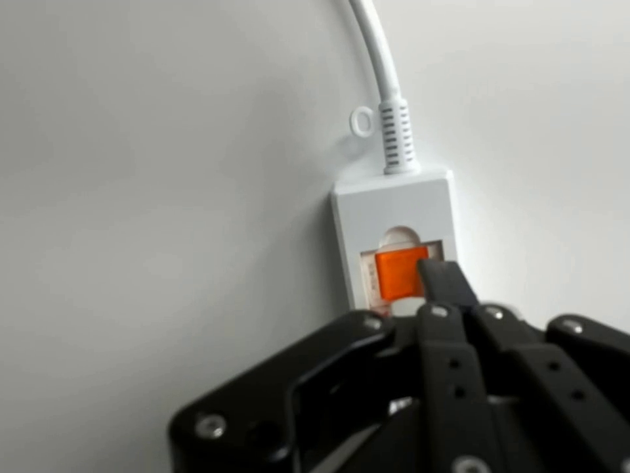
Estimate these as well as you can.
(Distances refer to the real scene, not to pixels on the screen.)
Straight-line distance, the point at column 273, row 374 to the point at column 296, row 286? about 14.2 cm
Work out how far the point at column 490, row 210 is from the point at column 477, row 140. about 3.4 cm
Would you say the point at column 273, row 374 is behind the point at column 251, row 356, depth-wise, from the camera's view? no
